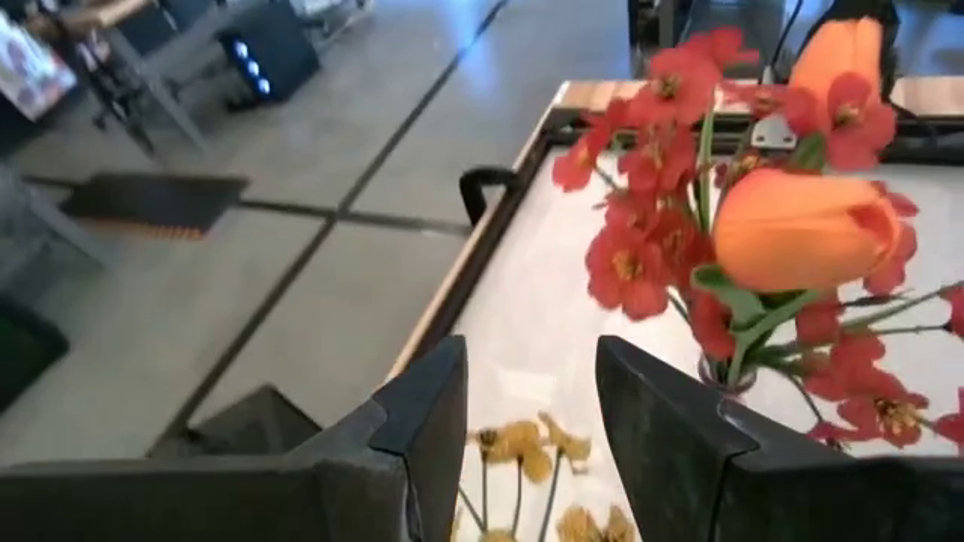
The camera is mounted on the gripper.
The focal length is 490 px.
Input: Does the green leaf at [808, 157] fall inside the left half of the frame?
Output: no
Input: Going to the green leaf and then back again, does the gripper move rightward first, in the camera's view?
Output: yes
